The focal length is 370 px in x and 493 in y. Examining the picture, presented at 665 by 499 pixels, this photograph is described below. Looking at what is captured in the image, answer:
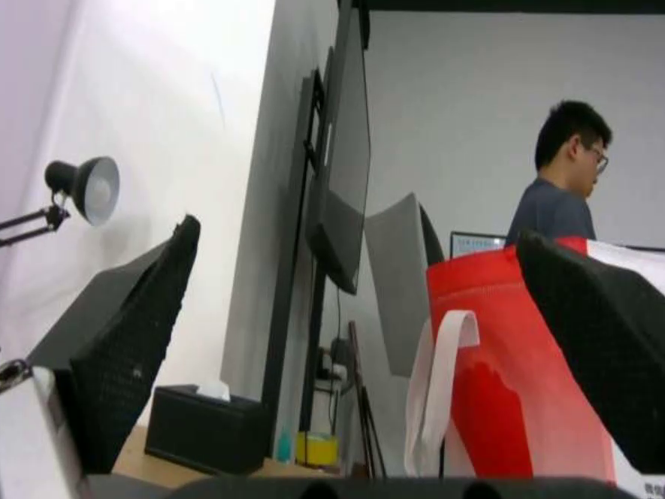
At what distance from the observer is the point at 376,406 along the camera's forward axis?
2785 mm

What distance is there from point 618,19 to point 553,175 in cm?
262.5

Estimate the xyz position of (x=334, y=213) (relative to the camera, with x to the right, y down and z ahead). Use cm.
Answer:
(0.3, -6.9, 92.8)

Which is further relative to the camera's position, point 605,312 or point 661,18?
point 661,18

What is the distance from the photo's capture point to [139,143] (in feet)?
3.338

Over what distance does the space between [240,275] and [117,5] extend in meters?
0.768

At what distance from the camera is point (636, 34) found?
2801 mm

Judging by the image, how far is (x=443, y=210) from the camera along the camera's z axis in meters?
2.885

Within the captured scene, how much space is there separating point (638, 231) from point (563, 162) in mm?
2004

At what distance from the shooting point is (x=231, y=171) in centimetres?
94.5

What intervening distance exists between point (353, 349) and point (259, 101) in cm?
191.0

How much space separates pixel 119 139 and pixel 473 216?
8.095 ft

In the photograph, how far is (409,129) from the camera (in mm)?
3079

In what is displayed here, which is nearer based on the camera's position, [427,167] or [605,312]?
[605,312]

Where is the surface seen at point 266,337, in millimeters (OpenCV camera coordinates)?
(-203, 203, 1123)

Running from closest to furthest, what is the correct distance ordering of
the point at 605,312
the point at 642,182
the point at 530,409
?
the point at 605,312 → the point at 530,409 → the point at 642,182

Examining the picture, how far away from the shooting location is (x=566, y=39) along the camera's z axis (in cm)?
292.3

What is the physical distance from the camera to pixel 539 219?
3.428ft

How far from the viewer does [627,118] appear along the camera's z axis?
2.692 metres

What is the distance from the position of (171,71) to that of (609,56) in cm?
325.8

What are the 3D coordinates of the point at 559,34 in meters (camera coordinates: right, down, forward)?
(1.852, -1.319, 2.944)

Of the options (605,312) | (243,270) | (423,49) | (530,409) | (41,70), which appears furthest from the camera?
(423,49)

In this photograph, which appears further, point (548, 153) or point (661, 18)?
point (661, 18)
